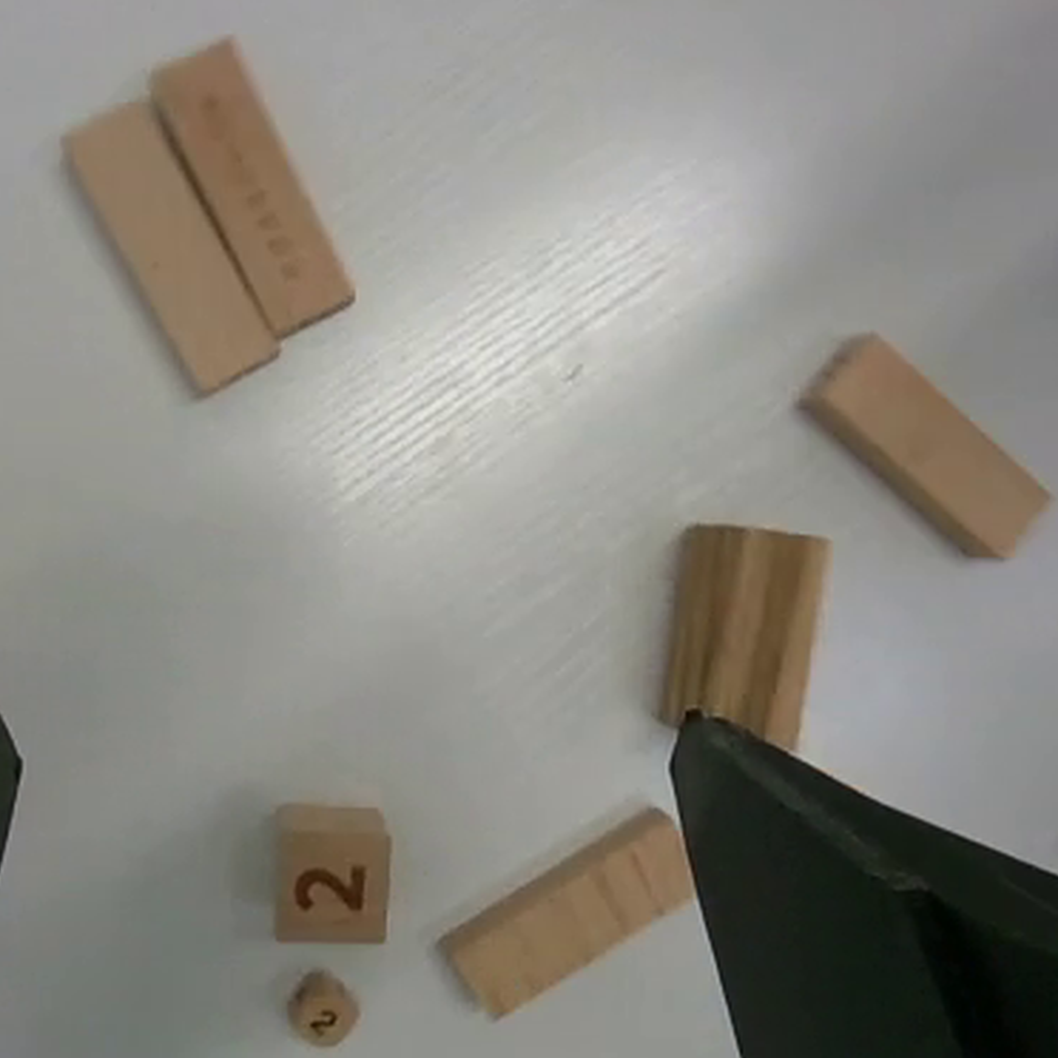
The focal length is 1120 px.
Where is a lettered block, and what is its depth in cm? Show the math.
Position in the image: (331, 846)
Endpoints: (280, 874), (388, 874)
Size in the image = 388 − 280 = 108 px
Physical size ≈ 2.9 cm
Distance = focal length × physical size / size in the image = 1120 × 2.9 / 108 = 30.1 cm
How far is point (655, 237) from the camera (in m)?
0.32
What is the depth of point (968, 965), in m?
0.08
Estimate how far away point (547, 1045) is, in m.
0.33
